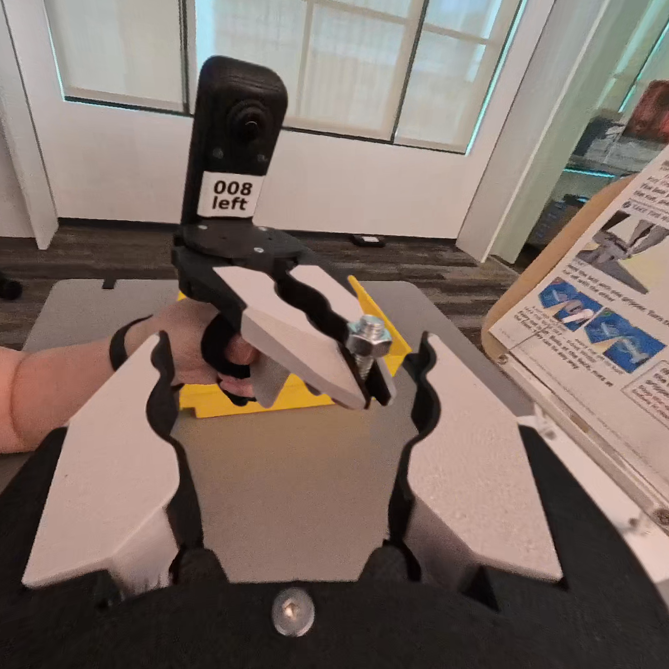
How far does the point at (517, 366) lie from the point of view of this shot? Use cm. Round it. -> about 43 cm
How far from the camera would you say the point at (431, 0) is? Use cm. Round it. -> about 264 cm
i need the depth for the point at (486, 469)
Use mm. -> about 77 mm
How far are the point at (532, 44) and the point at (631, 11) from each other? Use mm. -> about 539 mm
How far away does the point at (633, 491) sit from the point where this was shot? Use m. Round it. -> about 0.32 m
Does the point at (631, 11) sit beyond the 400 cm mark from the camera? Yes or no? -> no
